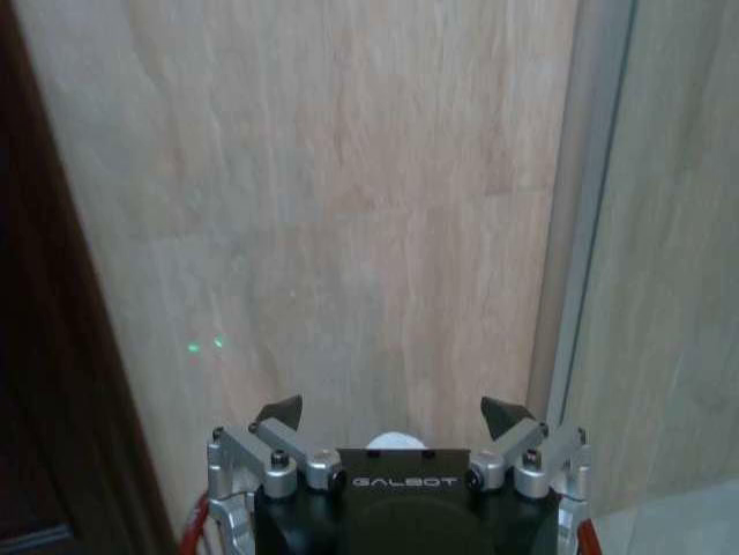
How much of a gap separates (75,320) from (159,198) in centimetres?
12.1

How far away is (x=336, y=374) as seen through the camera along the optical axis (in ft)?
1.517

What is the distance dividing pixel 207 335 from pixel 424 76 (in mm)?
312

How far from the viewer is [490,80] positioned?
15.43 inches

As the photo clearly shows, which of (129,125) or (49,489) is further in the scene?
(49,489)

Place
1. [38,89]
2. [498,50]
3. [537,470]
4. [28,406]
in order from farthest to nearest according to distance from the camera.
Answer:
[28,406] > [498,50] > [38,89] > [537,470]

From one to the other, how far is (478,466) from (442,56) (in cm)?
32.9

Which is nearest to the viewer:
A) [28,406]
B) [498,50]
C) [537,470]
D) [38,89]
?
[537,470]

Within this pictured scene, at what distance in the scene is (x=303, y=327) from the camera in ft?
1.428

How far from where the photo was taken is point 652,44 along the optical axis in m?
0.414

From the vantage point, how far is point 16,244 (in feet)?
1.103

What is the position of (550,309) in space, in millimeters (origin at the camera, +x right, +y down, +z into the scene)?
(225, 24, 475)

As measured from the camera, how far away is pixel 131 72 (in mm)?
327

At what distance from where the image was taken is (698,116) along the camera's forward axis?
17.85 inches

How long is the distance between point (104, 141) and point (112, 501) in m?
0.307

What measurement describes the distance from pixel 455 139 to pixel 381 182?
0.286ft

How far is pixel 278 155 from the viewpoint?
37.3 cm

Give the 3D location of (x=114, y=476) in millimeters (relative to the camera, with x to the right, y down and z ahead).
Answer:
(-296, 165, 424)

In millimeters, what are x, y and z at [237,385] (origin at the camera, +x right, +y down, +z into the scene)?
(-161, 90, 442)

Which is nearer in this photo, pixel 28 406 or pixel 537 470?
pixel 537 470

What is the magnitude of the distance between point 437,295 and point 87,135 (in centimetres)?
37.4

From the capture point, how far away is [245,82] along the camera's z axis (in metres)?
0.347

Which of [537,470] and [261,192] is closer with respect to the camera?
[537,470]
